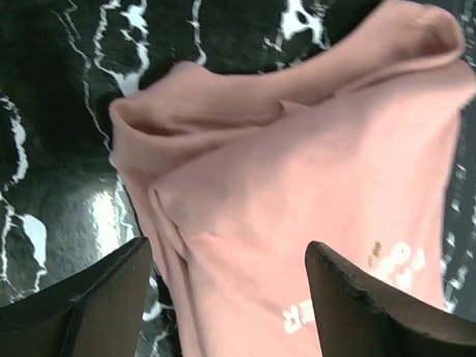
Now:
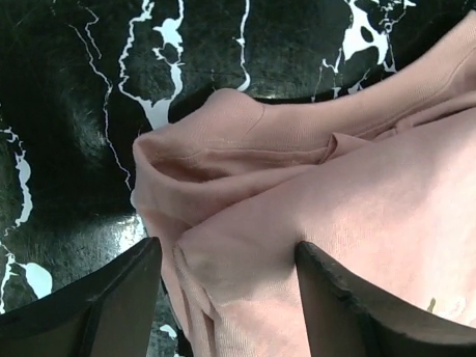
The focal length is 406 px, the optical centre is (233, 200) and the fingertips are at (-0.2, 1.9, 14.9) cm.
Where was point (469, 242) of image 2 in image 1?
[407, 194]
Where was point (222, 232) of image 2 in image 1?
[189, 176]
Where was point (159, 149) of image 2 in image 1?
[132, 112]
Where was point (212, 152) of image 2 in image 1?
[176, 115]
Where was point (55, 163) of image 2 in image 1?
[45, 127]
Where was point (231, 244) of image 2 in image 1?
[193, 183]
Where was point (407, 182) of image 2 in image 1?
[344, 138]
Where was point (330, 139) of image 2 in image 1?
[276, 105]
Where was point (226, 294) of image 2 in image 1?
[195, 229]
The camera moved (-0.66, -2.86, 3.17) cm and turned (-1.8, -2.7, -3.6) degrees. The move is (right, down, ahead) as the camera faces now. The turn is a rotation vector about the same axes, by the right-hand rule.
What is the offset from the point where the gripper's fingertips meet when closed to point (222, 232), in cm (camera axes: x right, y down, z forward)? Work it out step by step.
In image 1: (189, 176)
Lens distortion: small
With the camera's turn undone = (189, 176) rotated by (1.8, 2.7, 3.6) degrees = (210, 161)
Disparity in y = 161 - 232 = -71 px
Pixels from centre = 161 - 200 = -39 px
Depth = (focal length * move down - pixels from centre * move ahead) / disparity = (406 * (-2.86) - (-39) * 3.17) / (-71) = (-1161.16 - (-123.63)) / (-71) = -1037.53 / (-71) = 14.6 cm
Right of the camera = (x - centre x) * depth / focal length = (222 - 233) * 14.6 / 406 = -0.4 cm
Down from the camera = (y - centre y) * depth / focal length = (232 - 200) * 14.6 / 406 = 1.2 cm
Offset = (right, down, depth) - fingertips = (-0.4, 1.2, 14.6) - (-0.2, 1.9, 14.9) = (-0.2, -0.7, -0.3) cm
Between the fingers? yes
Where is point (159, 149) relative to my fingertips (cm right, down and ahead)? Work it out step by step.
In image 1: (132, 112)
Lens distortion: small
With the camera's turn undone = (132, 112) rotated by (1.8, 2.7, 3.6) degrees = (157, 94)
Disparity in y = 94 - 149 = -55 px
Pixels from centre = 94 - 200 = -106 px
Depth = (focal length * move down - pixels from centre * move ahead) / disparity = (406 * (-2.86) - (-106) * 3.17) / (-55) = (-1161.16 - (-336.02)) / (-55) = -825.14 / (-55) = 15.0 cm
Right of the camera = (x - centre x) * depth / focal length = (159 - 233) * 15.0 / 406 = -2.7 cm
Down from the camera = (y - centre y) * depth / focal length = (149 - 200) * 15.0 / 406 = -1.9 cm
Offset = (right, down, depth) - fingertips = (-2.7, -1.9, 15.0) - (-0.2, 1.9, 14.9) = (-2.5, -3.8, 0.1) cm
Between the fingers? no
